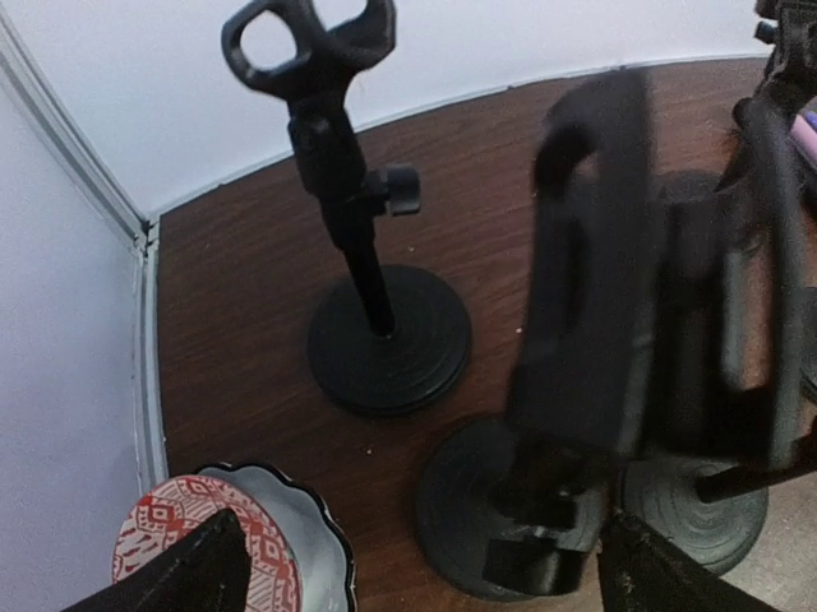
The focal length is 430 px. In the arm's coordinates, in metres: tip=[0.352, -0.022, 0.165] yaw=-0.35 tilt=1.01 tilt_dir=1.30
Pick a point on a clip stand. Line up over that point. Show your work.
Clip stand: pixel (389, 334)
Going straight down, the gripper lands at: (455, 557)
Error right in the picture ≈ -0.039 m
Error up in the picture ≈ 0.140 m
Picture right, in the arm's axes = (cos(yaw), sin(yaw)) = (cos(-0.35), sin(-0.35)) = (0.939, -0.343)
Picture up, in the arm's axes = (-sin(yaw), cos(yaw)) = (0.343, 0.939)
Move = error right · picture right + error up · picture up = -0.039 · (0.939, -0.343) + 0.140 · (0.343, 0.939) = (0.011, 0.145) m
Goal = tip + move = (0.352, -0.022) + (0.011, 0.145) = (0.363, 0.123) m
Length of the move = √(0.011² + 0.145²) = 0.145 m
Lined up before the move (within 0.02 m)? 0.145 ≥ 0.02, so no
